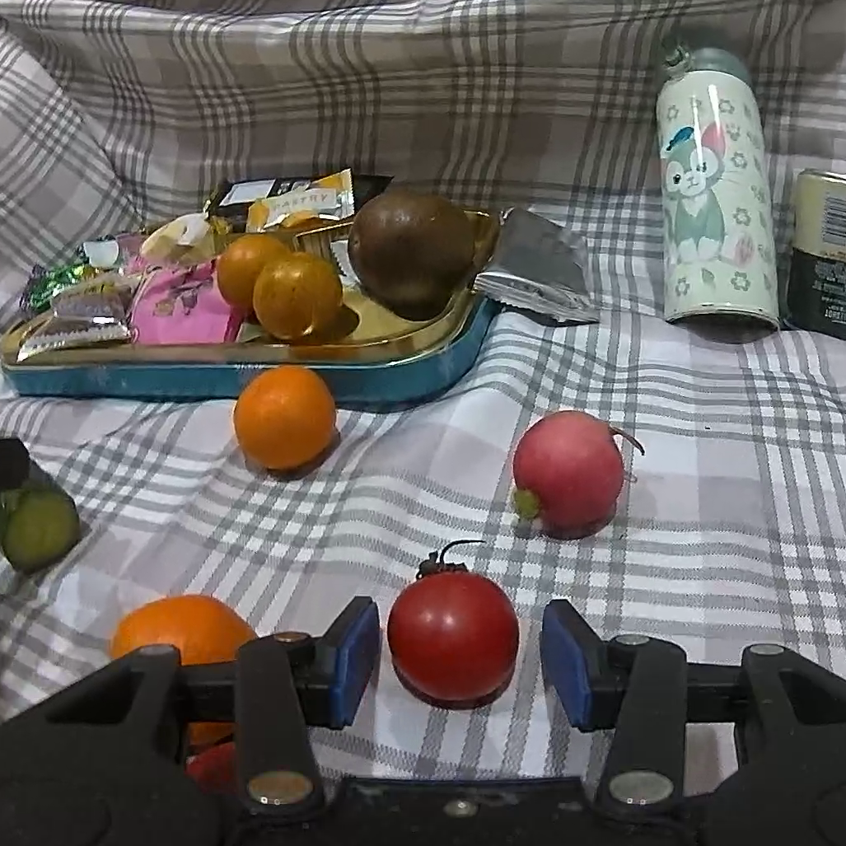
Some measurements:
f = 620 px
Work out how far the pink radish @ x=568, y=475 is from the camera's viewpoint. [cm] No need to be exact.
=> 19 cm.
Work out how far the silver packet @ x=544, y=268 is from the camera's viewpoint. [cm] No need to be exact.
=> 31 cm.
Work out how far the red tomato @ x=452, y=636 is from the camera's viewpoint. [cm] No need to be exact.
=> 15 cm.
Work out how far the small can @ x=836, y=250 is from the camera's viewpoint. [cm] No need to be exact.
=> 27 cm.
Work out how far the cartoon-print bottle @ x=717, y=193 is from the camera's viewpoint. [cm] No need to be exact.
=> 28 cm.
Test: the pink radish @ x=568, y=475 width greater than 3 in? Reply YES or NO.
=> NO.
